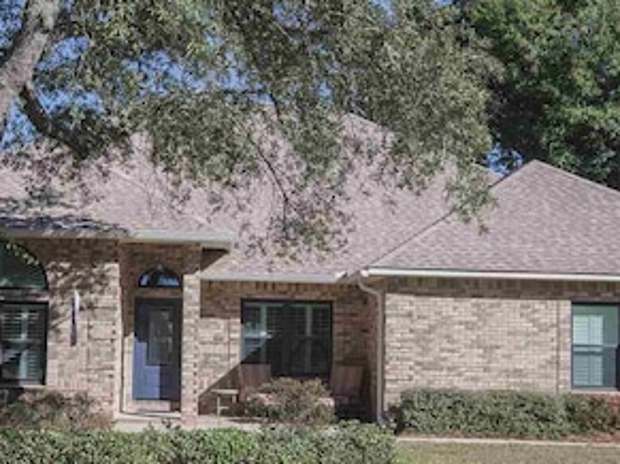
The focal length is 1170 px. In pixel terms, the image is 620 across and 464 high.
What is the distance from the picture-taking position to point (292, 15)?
12.7 meters

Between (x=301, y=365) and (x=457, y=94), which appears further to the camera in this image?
(x=301, y=365)

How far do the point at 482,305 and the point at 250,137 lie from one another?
29.7 feet

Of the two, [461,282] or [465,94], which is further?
[461,282]

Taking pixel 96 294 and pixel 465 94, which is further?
pixel 96 294

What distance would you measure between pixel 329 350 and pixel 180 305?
10.5ft

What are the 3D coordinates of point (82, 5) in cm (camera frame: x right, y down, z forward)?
(-191, -190, 963)

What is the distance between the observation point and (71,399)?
20.2 meters

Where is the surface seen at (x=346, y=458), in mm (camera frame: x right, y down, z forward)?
(386, 2464, 12903)

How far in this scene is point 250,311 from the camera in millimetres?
23981

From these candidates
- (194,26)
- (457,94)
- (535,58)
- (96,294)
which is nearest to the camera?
(194,26)

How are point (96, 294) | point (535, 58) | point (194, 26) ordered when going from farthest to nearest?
point (535, 58) → point (96, 294) → point (194, 26)

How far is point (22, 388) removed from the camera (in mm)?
20984

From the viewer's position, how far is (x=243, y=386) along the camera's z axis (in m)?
23.5

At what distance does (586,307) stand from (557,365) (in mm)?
1206

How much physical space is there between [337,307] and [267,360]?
1.80 metres

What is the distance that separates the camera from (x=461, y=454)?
1773cm

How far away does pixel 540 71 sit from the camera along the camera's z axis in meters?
33.8

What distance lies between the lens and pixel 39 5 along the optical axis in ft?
38.6

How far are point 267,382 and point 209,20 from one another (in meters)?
14.2

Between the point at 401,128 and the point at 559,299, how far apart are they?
369 inches

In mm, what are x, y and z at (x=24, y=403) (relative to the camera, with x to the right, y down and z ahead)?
(-4873, 2930, 19834)

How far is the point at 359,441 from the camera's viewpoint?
13.2 metres
